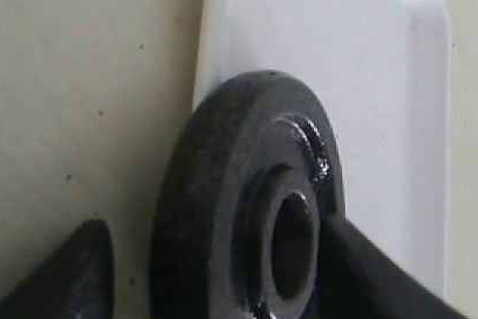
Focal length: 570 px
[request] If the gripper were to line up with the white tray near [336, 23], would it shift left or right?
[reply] For the white tray near [336, 23], it's right.
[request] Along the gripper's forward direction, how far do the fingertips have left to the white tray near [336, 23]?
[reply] That'd be 11.7 cm.
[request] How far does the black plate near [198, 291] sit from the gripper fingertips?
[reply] About 0.8 cm straight-line.
